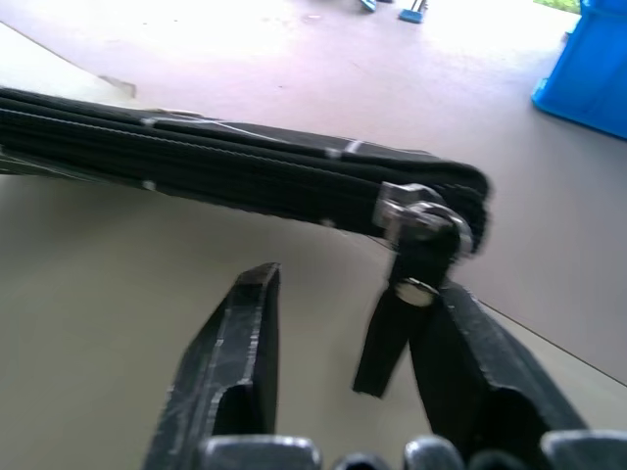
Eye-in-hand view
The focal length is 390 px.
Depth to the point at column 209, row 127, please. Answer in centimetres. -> Roughly 9.5 centimetres from the viewpoint.
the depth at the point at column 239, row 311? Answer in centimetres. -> Maybe 7.3 centimetres.
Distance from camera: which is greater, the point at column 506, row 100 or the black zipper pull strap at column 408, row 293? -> Farther: the point at column 506, row 100
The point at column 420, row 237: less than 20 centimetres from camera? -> Yes.
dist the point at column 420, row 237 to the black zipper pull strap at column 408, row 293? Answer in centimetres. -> I'd say 1.2 centimetres.
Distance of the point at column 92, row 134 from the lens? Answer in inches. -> Around 3.9 inches.
